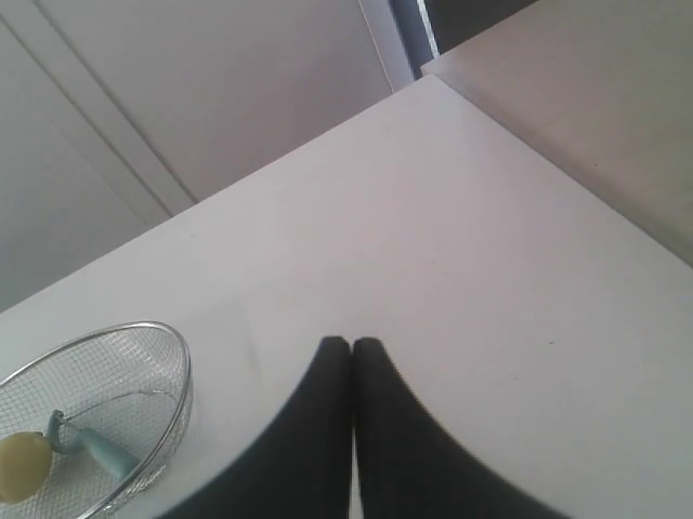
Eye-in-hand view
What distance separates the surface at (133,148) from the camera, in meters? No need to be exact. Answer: 1.11 meters
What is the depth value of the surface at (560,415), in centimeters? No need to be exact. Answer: 40 centimeters
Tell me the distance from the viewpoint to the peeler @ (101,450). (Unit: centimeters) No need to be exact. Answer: 54 centimeters
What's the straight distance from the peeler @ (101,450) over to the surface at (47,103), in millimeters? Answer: 726 millimeters
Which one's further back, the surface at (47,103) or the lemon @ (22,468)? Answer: the surface at (47,103)
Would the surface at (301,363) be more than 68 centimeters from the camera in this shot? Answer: no
